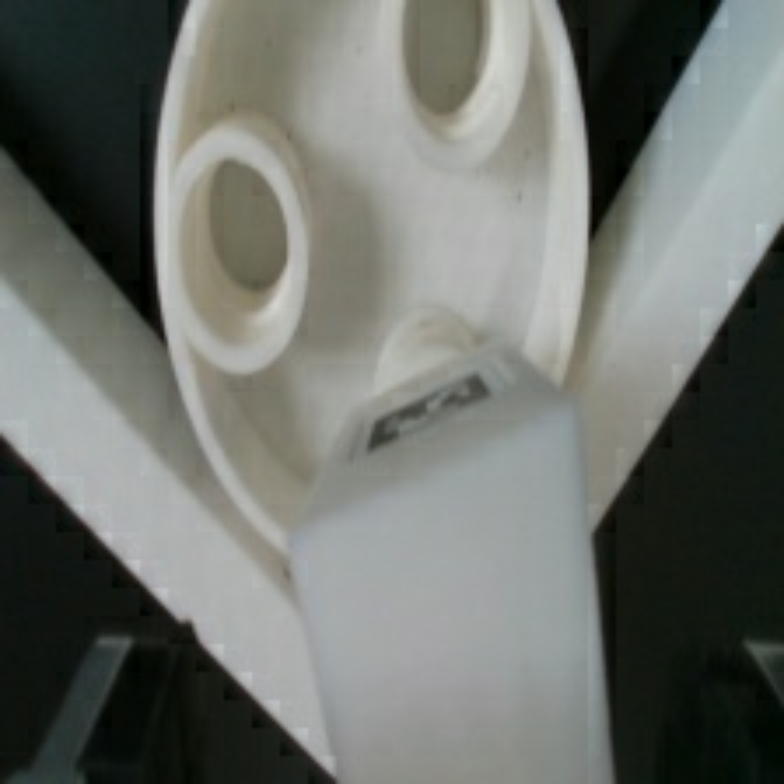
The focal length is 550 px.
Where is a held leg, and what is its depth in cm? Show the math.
Position in the image: (456, 596)
Edge pixels: (296, 582), (593, 559)
Size in the image = √((593 − 296)² + (582 − 559)²) = 298 px
Real size ≈ 3.8 cm
Depth = focal length × real size ÷ size in the image = 550 × 3.8 ÷ 298 = 7.0 cm
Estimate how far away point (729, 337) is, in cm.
17.8
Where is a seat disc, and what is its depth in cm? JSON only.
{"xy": [323, 246], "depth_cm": 15.8}
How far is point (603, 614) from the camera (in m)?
0.198
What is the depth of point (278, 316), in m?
0.140
